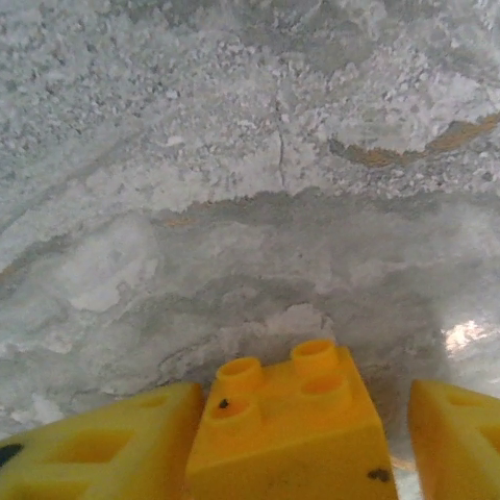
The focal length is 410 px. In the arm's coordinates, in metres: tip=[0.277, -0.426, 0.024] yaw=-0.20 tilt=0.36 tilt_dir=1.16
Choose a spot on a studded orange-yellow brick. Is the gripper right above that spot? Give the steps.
Studded orange-yellow brick: at (284, 443)
Going straight down, the gripper lands at: (304, 404)
Offset right in the image ≈ -0.005 m
Offset up in the image ≈ 0.007 m (measured in the arm's xy plane; from this camera angle, the point appears below the landing spot)
Image right, in the arm's axes = (cos(yaw), sin(yaw)) = (cos(-0.20), sin(-0.20)) = (0.980, -0.199)
Image up, in the arm's axes = (-sin(yaw), cos(yaw)) = (0.199, 0.980)
Move = offset right * image right + offset up * image up = -0.005 * (0.980, -0.199) + 0.007 * (0.199, 0.980) = (-0.004, 0.008) m
New position = tip + move = (0.277, -0.426) + (-0.004, 0.008) = (0.273, -0.418) m
Length of the move = sqrt((-0.004)^2 + 0.008^2) = 0.009 m
Lined up (within 0.02 m)? 0.009 < 0.02, so yes
